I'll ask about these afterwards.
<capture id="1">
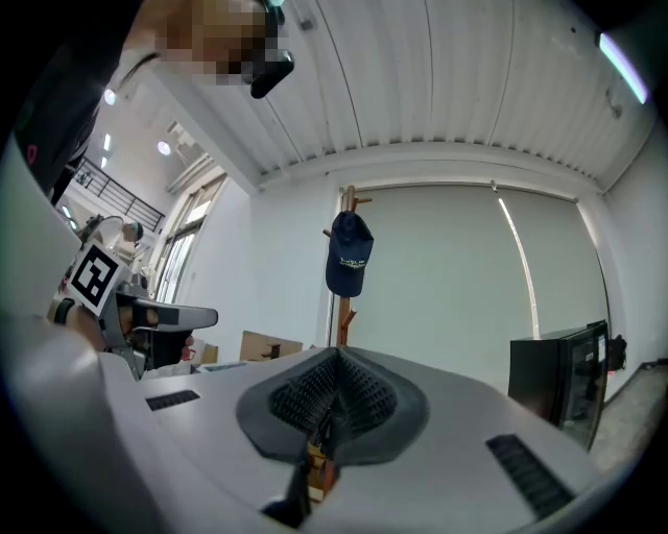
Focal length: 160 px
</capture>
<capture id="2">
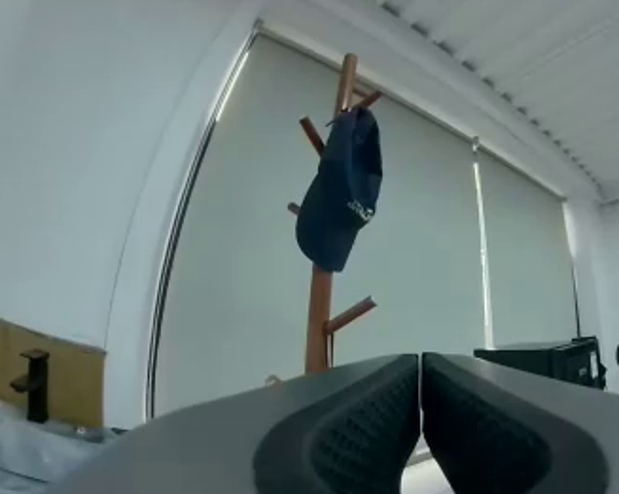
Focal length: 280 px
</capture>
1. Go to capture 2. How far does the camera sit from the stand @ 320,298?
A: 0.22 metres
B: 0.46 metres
B
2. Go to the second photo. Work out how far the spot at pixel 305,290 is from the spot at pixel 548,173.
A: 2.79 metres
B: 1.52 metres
A
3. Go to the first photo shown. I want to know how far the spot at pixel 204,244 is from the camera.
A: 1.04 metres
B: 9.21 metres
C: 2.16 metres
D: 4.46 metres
C
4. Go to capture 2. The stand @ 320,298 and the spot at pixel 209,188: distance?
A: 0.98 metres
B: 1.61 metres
A
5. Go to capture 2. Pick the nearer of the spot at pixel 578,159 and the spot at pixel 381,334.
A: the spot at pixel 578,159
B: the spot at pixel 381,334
B
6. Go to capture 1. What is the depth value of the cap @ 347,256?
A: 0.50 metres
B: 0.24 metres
A
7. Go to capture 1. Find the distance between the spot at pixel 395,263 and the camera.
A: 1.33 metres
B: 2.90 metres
A
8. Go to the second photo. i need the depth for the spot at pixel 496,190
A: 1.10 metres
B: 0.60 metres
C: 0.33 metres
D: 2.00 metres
D
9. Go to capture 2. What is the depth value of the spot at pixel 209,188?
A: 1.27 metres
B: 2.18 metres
A
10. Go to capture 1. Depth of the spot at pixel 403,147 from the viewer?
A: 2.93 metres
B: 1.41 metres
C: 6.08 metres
B
